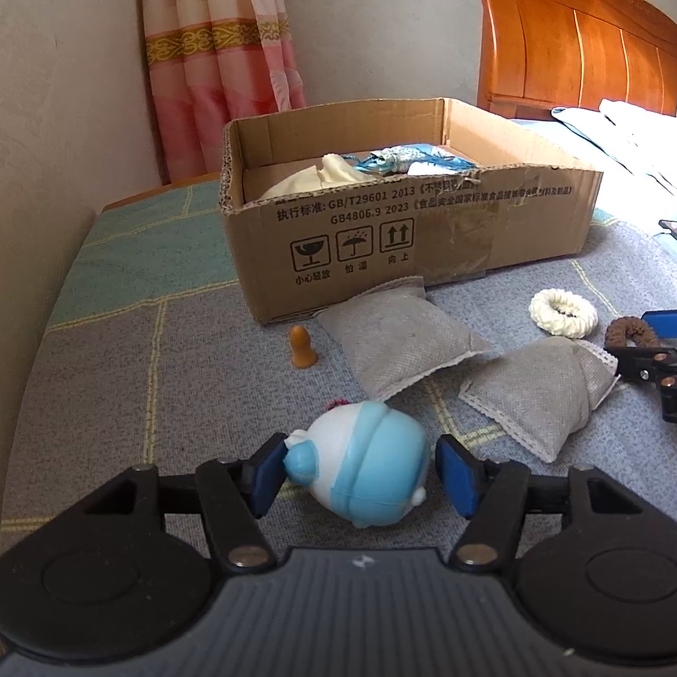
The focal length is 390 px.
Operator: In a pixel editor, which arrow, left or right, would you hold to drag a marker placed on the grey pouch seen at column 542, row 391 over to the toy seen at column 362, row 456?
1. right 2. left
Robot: 2
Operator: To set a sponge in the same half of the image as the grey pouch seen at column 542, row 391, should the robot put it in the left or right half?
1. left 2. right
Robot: 2
